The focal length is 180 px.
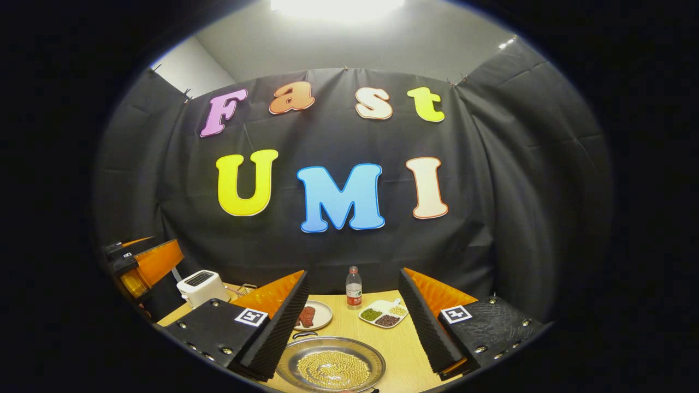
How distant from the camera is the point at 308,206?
0.704 metres

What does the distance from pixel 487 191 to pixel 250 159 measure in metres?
1.138

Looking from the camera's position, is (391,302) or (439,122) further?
(439,122)

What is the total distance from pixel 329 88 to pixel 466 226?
1.018 meters

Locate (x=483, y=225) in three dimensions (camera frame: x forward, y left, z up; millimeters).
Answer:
(646, -626, -134)

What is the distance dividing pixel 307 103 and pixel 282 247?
2.523 ft

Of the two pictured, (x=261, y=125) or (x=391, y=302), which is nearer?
(x=391, y=302)

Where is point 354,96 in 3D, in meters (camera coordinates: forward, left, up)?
(0.723, -0.021, 0.581)

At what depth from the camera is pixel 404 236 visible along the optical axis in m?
0.714

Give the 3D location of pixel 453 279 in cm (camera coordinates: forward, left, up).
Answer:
(66.0, -50.0, -43.5)

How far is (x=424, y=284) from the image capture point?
0.107 m

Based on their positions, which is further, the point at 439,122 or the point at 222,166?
the point at 439,122

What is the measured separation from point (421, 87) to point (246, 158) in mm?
1026

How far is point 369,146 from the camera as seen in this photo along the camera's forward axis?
0.722 m

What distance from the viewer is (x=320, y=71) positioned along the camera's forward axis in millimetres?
714

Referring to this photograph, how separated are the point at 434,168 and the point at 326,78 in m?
0.773

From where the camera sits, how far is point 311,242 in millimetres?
704

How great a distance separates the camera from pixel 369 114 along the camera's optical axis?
0.730 meters

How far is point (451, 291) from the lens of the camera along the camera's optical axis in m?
0.089

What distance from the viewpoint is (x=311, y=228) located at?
0.703m

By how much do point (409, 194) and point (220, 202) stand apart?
85.1 cm
